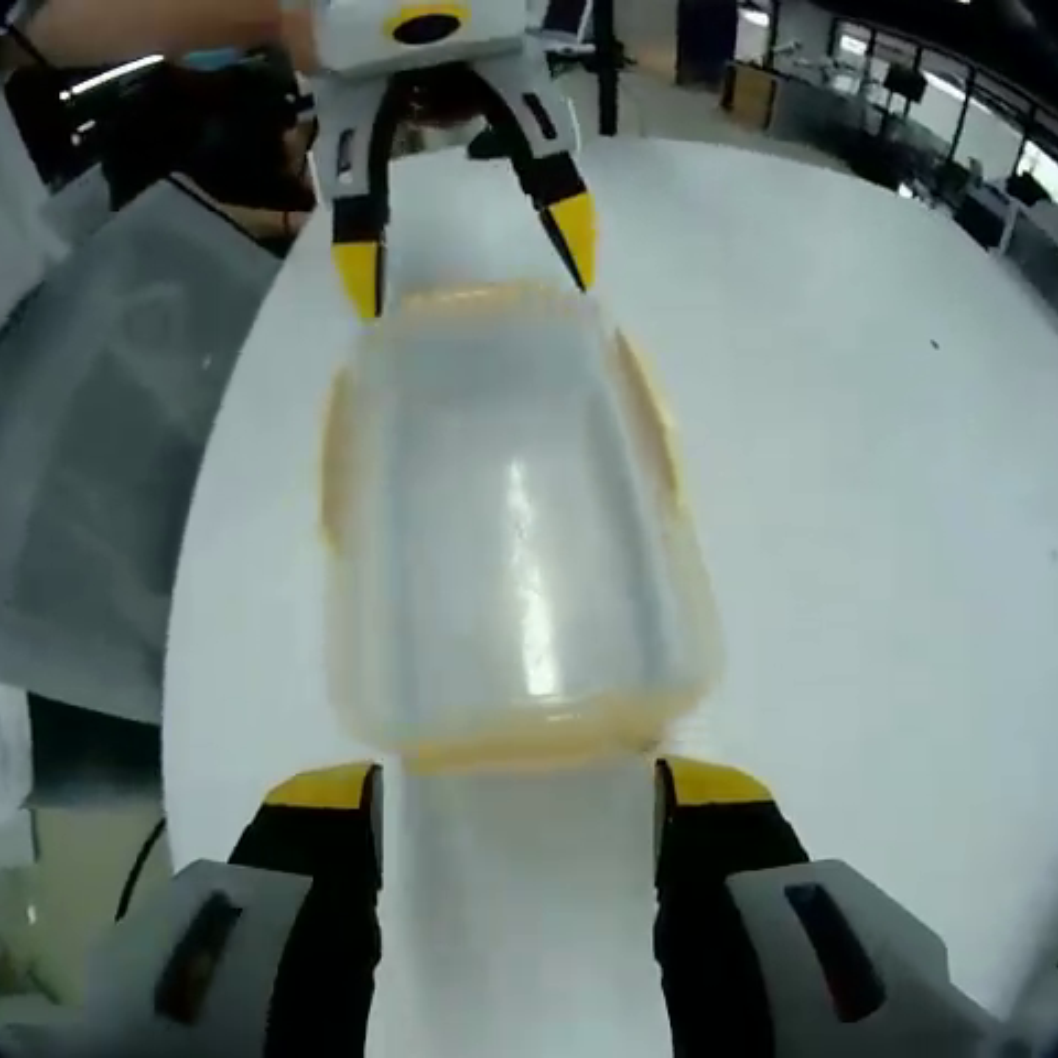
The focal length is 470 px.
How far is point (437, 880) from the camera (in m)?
0.150
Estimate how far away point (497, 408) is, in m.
0.224
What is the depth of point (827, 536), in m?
0.197
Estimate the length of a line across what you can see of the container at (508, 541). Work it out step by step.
Real size ≈ 17.4 cm
Opposite edges: (326, 544), (688, 511)
Size in the image = √((688 − 326)² + (544 − 511)²) = 364 px
